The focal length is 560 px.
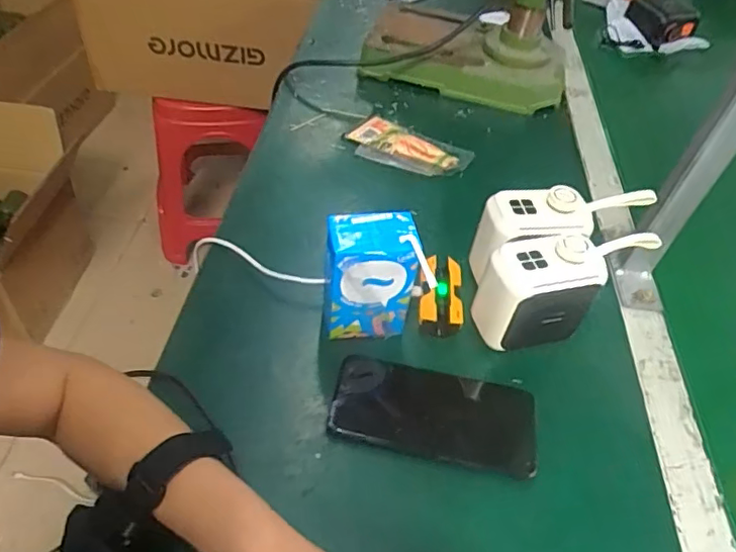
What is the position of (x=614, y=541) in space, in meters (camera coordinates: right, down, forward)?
(0.171, 0.184, 0.392)

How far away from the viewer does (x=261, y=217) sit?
60.3 centimetres

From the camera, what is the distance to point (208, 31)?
3.948 ft

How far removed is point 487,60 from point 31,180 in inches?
48.68

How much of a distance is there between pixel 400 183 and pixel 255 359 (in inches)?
11.45

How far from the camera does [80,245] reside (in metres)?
1.509

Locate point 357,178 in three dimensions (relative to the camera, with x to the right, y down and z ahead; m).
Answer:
(-0.012, -0.113, 0.653)

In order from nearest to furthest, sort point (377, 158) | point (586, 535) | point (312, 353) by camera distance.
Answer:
point (586, 535), point (312, 353), point (377, 158)

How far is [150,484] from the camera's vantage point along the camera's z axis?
0.323m

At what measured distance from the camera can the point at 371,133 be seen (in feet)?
2.316

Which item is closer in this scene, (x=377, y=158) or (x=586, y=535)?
(x=586, y=535)

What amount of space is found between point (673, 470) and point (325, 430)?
0.872 feet

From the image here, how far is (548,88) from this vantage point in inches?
30.76

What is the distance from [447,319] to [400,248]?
0.103 m

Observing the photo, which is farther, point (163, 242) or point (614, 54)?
point (163, 242)

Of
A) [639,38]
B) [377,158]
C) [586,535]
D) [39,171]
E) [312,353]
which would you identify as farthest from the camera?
[39,171]

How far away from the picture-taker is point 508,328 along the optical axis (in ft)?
1.496

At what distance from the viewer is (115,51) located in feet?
4.206

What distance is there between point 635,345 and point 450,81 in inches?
17.89

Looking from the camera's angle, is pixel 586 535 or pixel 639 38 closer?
pixel 586 535

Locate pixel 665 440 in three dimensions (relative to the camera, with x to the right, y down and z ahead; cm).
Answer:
(23.5, 13.0, 44.6)

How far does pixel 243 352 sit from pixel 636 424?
1.054 feet

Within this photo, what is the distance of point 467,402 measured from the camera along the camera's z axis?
0.538 meters
